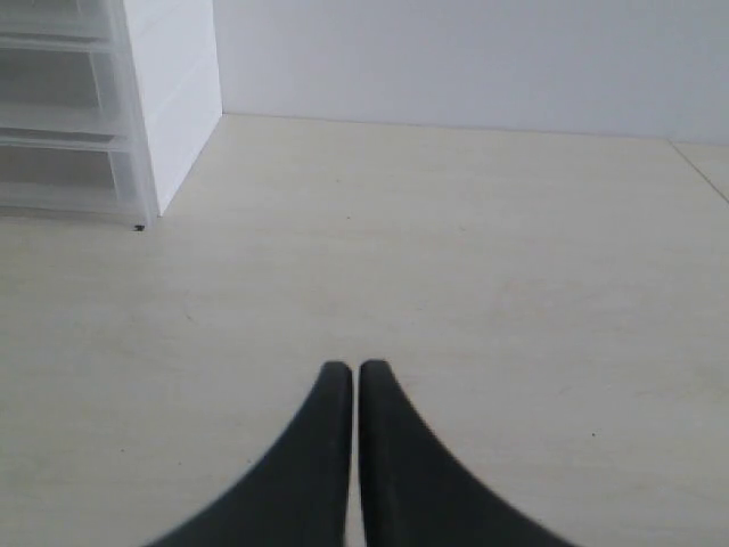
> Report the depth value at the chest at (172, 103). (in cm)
49.8 cm
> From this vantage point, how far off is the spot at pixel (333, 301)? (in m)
0.396 m
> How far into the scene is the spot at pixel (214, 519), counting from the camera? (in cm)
6.4 cm
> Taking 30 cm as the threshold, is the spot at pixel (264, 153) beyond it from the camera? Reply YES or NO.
YES
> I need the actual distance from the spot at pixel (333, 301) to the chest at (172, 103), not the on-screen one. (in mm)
243 mm
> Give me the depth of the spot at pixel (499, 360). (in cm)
35.8 cm
